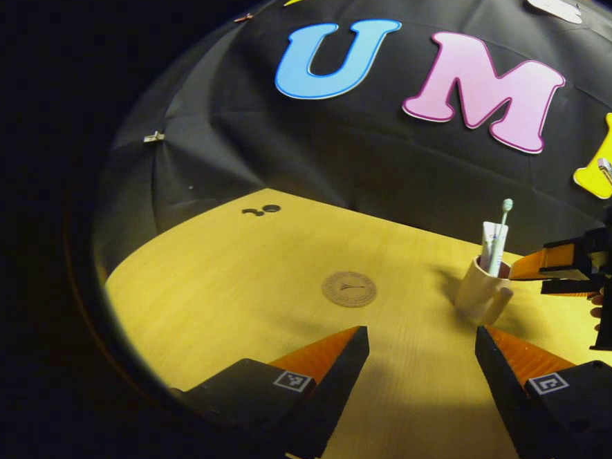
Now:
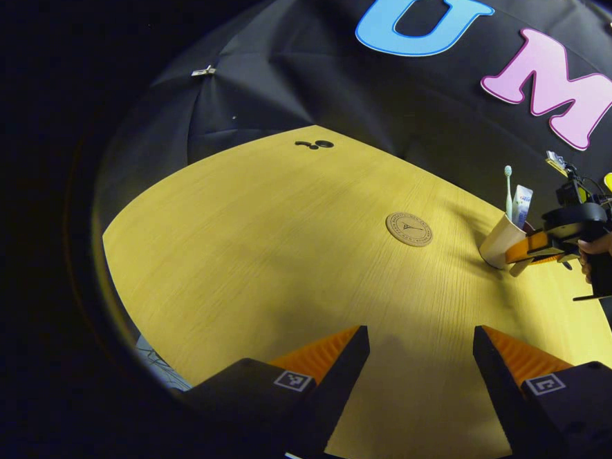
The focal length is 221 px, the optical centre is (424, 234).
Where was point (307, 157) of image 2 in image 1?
[249, 226]
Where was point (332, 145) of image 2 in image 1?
[279, 208]
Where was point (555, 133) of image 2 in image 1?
[501, 142]
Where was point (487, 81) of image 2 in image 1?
[409, 104]
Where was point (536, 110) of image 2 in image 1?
[472, 122]
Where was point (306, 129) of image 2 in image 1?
[256, 194]
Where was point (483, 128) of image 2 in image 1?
[421, 159]
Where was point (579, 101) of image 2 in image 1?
[517, 98]
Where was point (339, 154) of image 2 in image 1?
[282, 217]
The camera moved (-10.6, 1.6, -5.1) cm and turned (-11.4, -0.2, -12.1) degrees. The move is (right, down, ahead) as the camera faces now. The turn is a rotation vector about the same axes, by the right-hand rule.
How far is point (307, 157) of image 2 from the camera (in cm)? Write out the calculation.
Same point in image 1: (249, 226)
Lens distortion: too large to triangulate
Depth by eye: about 42.6 cm
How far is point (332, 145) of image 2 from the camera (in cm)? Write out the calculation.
Same point in image 1: (279, 208)
Lens distortion: too large to triangulate
Depth by eye: about 52.2 cm
